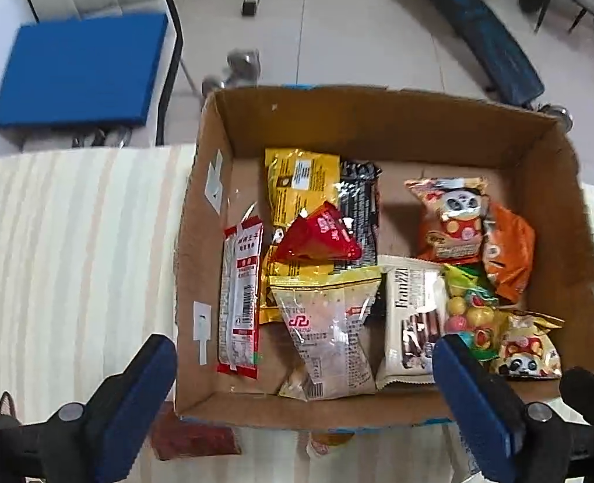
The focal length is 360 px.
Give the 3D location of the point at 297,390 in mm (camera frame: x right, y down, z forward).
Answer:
(0, 126, 285)

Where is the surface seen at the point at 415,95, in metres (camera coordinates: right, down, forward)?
(0.099, -0.122, 0.270)

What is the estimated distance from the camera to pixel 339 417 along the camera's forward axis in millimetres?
226

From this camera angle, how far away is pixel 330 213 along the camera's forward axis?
0.287 metres

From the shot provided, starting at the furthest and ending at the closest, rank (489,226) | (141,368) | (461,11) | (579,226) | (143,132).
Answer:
(461,11) → (143,132) → (489,226) → (579,226) → (141,368)

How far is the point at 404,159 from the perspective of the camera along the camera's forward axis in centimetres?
36.4

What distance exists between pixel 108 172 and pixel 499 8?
2114mm

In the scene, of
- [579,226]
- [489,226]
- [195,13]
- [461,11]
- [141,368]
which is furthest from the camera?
[195,13]

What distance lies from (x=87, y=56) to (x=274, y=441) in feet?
2.797

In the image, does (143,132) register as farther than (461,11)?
No

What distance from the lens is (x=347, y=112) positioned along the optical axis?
11.68 inches

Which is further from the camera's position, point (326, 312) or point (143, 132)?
point (143, 132)

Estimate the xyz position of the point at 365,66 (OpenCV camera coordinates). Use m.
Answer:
(0.273, -0.704, 1.300)

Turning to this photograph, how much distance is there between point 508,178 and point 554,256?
0.118m

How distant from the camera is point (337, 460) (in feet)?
0.980

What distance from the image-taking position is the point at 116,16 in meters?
0.670

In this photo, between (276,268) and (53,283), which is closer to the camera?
(276,268)

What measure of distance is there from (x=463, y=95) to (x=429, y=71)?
0.568 ft

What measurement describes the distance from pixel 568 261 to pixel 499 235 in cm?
7.7

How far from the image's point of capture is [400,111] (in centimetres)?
29.0

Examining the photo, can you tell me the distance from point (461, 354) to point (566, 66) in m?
2.121

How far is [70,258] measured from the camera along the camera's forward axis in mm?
350

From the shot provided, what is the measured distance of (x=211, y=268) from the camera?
0.994 feet
